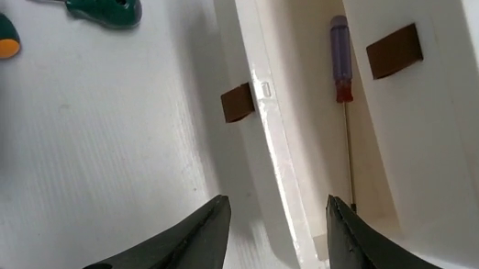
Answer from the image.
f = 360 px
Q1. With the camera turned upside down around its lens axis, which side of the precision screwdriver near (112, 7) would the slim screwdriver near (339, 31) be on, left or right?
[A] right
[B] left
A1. B

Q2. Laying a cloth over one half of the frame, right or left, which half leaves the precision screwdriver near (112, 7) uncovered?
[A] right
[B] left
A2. A

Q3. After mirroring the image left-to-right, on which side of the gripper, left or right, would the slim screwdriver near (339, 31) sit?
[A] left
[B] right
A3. A

